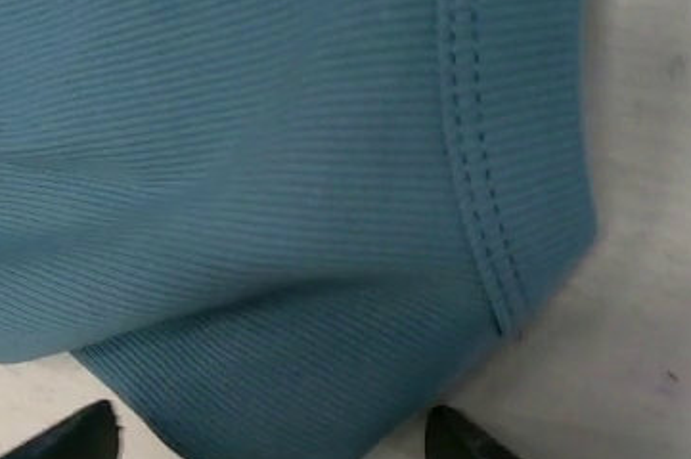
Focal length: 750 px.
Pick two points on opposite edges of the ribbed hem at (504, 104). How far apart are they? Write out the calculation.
Physical size ≈ 2.1 cm
Opposite edges: (443, 104), (580, 104)
Apparent size = 580 - 443 = 137 px
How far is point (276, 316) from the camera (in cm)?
13.6
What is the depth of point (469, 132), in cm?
11.2
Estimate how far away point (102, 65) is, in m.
0.144
